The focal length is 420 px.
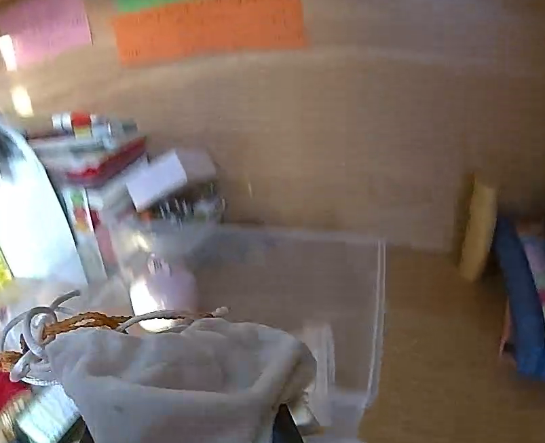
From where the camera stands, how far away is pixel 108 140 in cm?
40.5

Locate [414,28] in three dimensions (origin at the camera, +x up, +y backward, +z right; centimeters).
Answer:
(18.4, -34.9, 13.8)

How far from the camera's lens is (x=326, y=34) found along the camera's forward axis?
375 millimetres

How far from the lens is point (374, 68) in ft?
1.24

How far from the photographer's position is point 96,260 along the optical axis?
1.422 ft

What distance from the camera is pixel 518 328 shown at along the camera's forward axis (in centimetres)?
27.2

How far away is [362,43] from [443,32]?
8.0 centimetres

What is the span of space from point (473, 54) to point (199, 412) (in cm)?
38.8

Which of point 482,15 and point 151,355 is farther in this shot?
point 482,15

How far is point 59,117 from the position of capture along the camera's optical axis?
1.572 feet

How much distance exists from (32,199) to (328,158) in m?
0.31

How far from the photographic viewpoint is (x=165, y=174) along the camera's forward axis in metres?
0.41

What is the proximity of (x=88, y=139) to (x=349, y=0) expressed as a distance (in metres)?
0.30

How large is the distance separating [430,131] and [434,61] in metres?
0.07

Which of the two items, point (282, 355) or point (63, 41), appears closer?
point (282, 355)

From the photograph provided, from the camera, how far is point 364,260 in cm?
33.7

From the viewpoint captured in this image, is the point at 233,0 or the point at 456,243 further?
the point at 456,243

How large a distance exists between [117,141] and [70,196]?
7.7 cm

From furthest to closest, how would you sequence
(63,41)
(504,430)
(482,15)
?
(63,41), (482,15), (504,430)

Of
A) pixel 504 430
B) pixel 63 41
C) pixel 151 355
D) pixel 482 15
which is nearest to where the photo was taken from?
pixel 151 355

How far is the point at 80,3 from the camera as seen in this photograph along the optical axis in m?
0.40

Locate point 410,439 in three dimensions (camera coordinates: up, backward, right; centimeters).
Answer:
(-13.8, -24.4, 9.9)

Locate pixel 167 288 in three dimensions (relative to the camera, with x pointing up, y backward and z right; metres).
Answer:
(-0.055, -0.339, -0.087)
